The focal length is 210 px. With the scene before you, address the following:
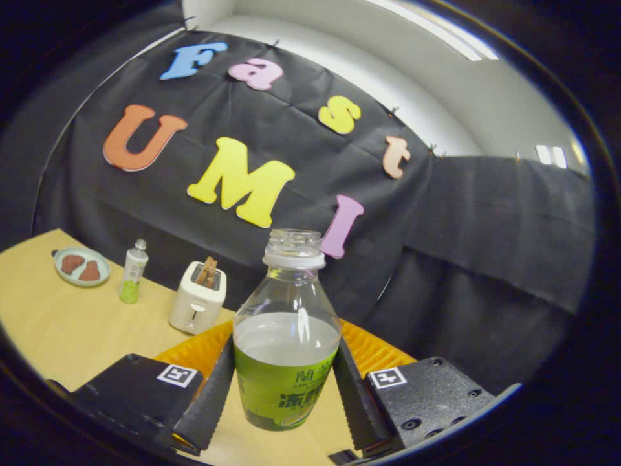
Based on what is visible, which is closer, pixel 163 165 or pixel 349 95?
pixel 163 165

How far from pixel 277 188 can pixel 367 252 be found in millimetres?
535

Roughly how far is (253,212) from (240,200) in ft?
0.232

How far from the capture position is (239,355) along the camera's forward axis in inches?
3.52

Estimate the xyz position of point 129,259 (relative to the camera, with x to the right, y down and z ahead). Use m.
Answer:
(-0.465, 0.076, 0.383)

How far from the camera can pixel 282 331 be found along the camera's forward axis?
9.1 centimetres

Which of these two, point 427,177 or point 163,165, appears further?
point 427,177

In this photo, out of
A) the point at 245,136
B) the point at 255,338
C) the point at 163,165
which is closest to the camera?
the point at 255,338

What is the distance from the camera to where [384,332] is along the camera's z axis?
87.9 cm

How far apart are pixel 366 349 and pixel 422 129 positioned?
1.412 m

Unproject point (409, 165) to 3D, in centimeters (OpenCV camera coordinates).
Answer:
(55.7, -42.5, 100.0)

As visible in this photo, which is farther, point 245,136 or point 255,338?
point 245,136

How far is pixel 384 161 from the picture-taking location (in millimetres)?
934

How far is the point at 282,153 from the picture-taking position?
29.80 inches

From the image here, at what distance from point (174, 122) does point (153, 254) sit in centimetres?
58.5

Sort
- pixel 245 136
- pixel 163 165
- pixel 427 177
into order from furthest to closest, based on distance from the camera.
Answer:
pixel 427 177, pixel 245 136, pixel 163 165

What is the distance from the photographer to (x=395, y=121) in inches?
36.70

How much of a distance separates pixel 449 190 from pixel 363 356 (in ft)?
3.807

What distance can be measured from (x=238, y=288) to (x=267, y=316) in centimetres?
76.4

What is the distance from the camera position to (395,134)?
941 millimetres

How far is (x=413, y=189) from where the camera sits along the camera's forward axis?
101.5 cm

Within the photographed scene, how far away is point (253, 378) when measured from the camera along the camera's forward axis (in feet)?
0.279

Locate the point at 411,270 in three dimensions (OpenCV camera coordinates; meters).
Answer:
(0.509, 0.207, 0.937)
